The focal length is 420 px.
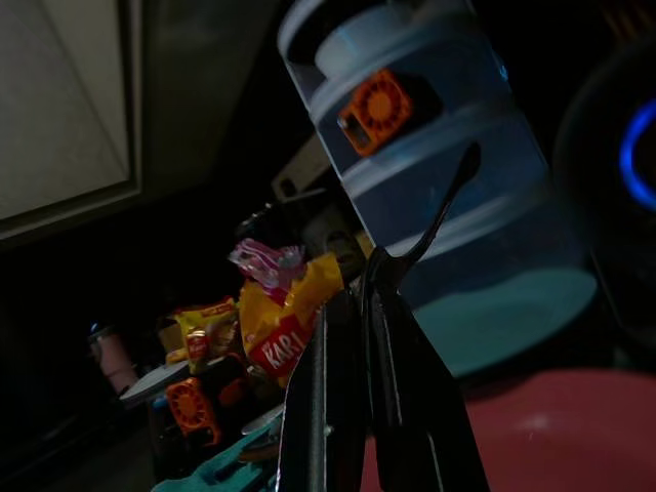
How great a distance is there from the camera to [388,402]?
2.68 inches

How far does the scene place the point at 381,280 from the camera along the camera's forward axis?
0.355 feet

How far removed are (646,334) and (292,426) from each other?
0.30 m

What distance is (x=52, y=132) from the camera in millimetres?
911

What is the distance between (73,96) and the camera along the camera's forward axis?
87.0 cm

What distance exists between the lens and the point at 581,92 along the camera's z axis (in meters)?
0.29

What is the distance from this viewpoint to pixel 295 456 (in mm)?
63

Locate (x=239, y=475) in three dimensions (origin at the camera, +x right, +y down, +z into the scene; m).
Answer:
(-0.076, 0.200, 0.346)

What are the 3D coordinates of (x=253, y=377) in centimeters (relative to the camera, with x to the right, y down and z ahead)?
(-9.8, 18.0, 53.1)

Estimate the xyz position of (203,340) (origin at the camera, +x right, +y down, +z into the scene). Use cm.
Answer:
(-16.5, 13.4, 53.9)

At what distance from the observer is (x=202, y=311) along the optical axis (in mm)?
570

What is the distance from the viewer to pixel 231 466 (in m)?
0.37

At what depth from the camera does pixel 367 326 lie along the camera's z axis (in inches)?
3.40

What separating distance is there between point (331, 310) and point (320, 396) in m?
0.02
